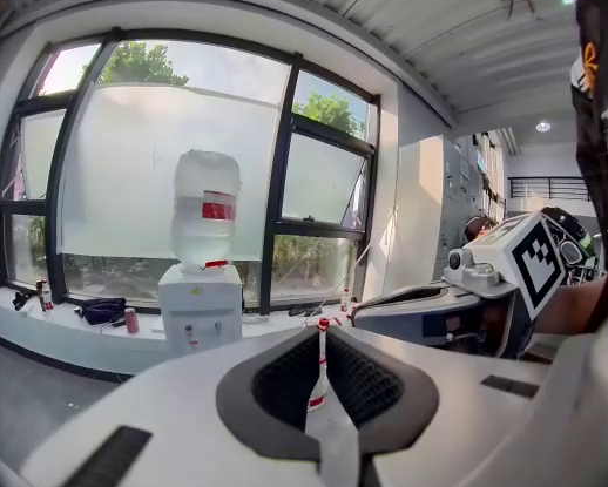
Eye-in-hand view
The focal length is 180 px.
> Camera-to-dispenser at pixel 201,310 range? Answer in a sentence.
The distance from the camera to the dispenser at pixel 201,310 is 60 centimeters.
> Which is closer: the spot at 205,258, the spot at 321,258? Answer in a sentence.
Weighing the spot at 205,258 against the spot at 321,258 for camera distance, the nearer is the spot at 205,258.
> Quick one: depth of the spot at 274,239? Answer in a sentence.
Relative to the camera, the spot at 274,239 sits at a depth of 128 centimeters.
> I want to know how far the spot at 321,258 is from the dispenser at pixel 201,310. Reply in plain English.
Straight-line distance, the spot at 321,258 to the dispenser at pixel 201,310: 116 centimeters.
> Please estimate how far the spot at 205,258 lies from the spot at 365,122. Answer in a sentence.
The segment joining the spot at 205,258 and the spot at 365,122 has a length of 186 centimeters.
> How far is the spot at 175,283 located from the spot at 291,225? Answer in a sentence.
The direct distance between the spot at 175,283 and the spot at 291,225 works out to 89 centimeters.
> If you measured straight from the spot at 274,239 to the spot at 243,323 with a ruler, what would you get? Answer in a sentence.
A string stretched from the spot at 274,239 to the spot at 243,323 would measure 63 centimeters.
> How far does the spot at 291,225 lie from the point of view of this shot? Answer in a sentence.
The z-distance from the camera to the spot at 291,225 is 132 centimeters.
